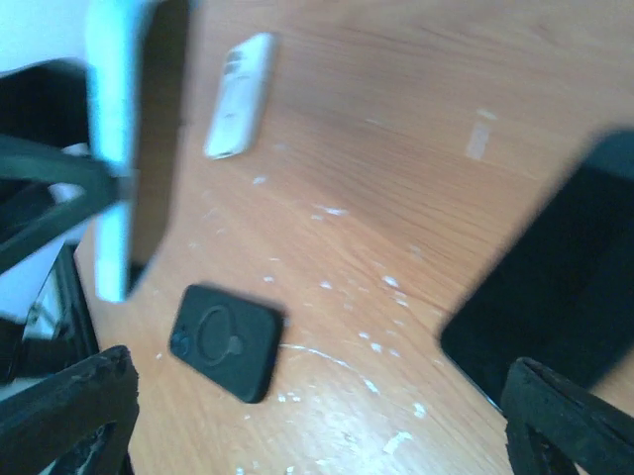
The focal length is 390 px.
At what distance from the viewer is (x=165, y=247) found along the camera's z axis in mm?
487

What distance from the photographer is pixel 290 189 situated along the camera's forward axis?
1.169ft

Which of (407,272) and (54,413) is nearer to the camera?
(54,413)

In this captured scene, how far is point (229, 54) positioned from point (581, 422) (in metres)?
0.562

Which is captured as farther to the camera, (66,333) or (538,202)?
(66,333)

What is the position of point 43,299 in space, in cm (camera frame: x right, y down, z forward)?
(-55.0, 12.8, 77.1)

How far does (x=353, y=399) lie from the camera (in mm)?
253

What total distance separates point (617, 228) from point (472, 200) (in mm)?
77

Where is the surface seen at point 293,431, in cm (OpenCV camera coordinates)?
(-1.6, 14.1, 27.7)

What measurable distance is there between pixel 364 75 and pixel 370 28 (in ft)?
0.165

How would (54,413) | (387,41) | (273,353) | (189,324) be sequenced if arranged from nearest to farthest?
(54,413)
(273,353)
(387,41)
(189,324)

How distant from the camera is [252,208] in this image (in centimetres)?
38.8

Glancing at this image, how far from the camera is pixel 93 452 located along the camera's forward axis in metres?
0.081

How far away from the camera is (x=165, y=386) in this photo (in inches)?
15.76

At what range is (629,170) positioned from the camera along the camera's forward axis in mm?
180

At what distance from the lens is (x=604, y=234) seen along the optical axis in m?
0.180

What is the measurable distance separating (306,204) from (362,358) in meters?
0.140
